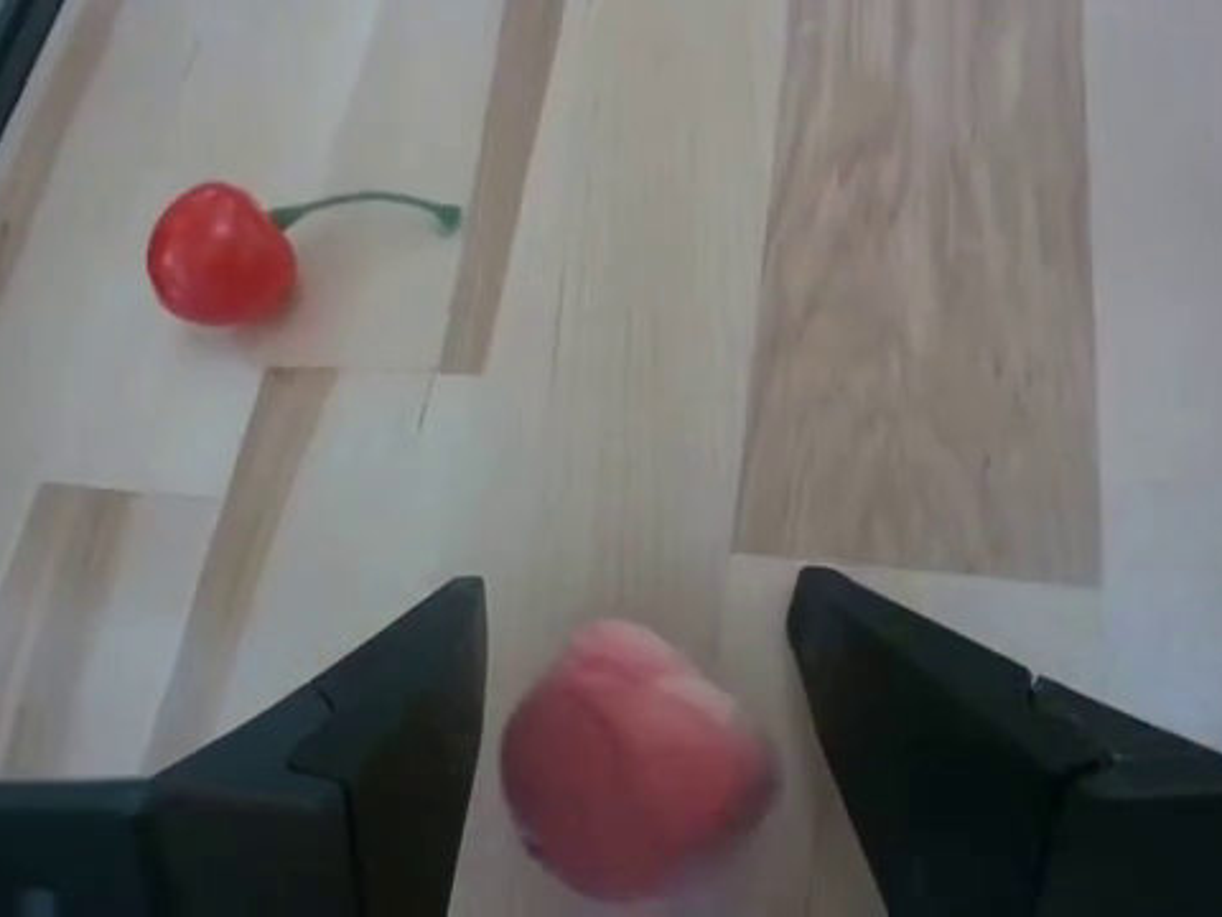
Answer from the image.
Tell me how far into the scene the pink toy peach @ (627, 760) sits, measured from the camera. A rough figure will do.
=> About 3 inches
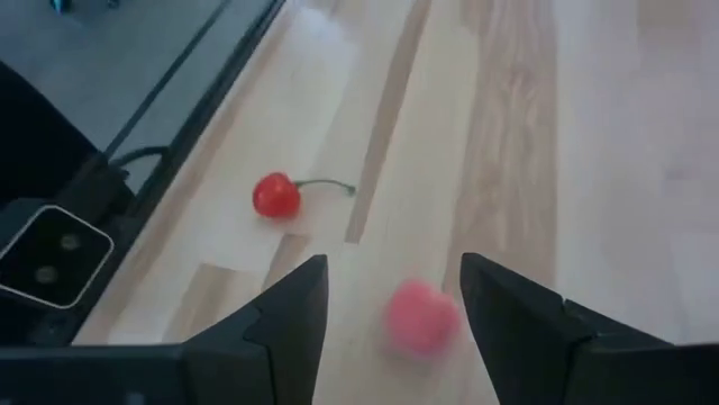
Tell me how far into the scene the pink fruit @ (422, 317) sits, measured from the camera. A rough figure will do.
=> About 5 inches
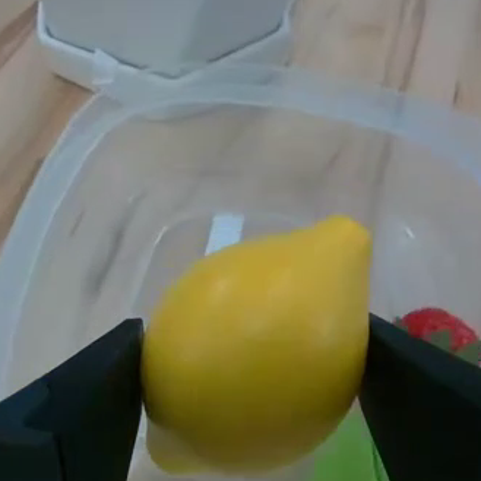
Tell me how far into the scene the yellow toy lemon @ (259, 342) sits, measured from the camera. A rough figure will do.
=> About 3 inches
